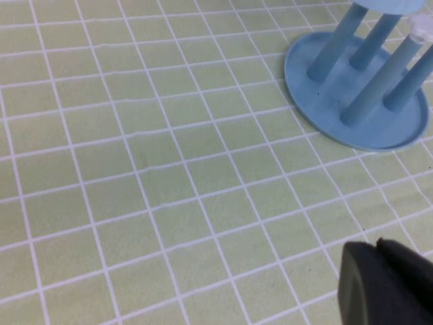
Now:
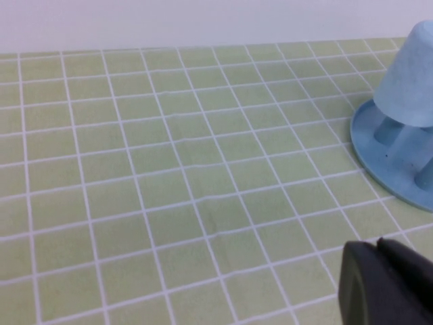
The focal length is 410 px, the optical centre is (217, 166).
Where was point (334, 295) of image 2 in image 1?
[256, 224]
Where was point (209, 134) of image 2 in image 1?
[141, 67]
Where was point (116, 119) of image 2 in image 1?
[39, 48]
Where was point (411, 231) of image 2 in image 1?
[331, 165]
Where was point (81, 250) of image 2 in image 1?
[5, 186]
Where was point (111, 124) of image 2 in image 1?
[35, 54]
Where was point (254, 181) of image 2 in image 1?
[187, 116]
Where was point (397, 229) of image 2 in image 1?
[319, 163]
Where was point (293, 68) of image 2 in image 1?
out of view
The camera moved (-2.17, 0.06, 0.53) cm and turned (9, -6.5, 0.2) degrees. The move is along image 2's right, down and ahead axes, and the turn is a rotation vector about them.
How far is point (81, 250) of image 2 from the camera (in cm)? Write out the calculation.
In image 1: (5, 186)
Lens distortion: small
With the camera's turn undone = (5, 186) rotated by (-9, 6.5, -0.2) degrees = (58, 250)
Shift in x = 58 − 81 = -23 px
Pixels from centre = 58 − 217 = -159 px
Depth = (focal length × move right − pixels from centre × move ahead) ÷ shift = (410 × (-2.17) − (-159) × 0.53) ÷ (-23) = (-889.7 − (-84.27)) ÷ (-23) = -805.43 ÷ (-23) = 35.0 cm
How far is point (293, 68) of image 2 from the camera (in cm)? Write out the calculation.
In image 1: out of view, so can't triangulate
Depth ≈ 57.0 cm
